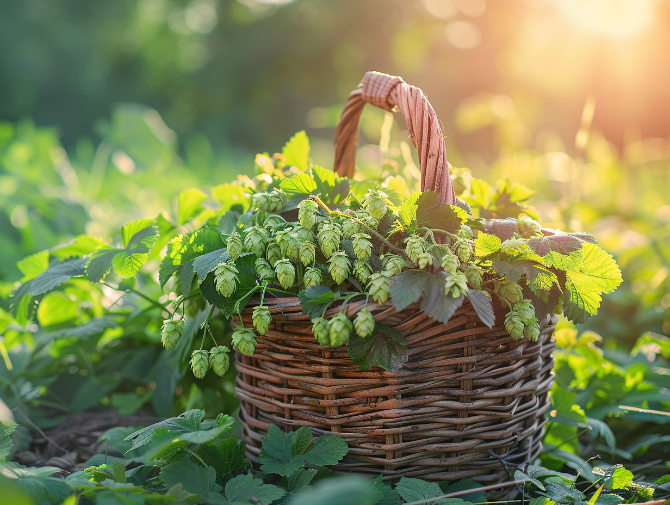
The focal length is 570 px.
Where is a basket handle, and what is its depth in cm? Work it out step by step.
Pixel: (414, 120)
Endpoints: (351, 93), (456, 199)
Size in the image = sqrt((456 - 351)^2 + (199 - 93)^2) = 149 px
Real size ≈ 16.7 cm
Distance = focal length * real size / size in the image = 570 * 16.7 / 149 = 63.9 cm
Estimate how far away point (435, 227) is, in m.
0.58
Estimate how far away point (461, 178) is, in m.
0.76
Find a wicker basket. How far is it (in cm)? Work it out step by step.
Pixel: (439, 377)
Endpoints: (352, 92), (433, 478)
Size in the image = sqrt((433 - 352)^2 + (478 - 92)^2) = 394 px
Real size ≈ 41.6 cm
Distance = focal length * real size / size in the image = 570 * 41.6 / 394 = 60.2 cm
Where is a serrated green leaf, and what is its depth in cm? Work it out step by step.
Pixel: (378, 349)
Endpoints: (346, 349), (407, 350)
Size in the image = sqrt((407 - 346)^2 + (350 - 349)^2) = 61 px
Real size ≈ 5.8 cm
Distance = focal length * real size / size in the image = 570 * 5.8 / 61 = 54.2 cm
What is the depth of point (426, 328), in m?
0.57
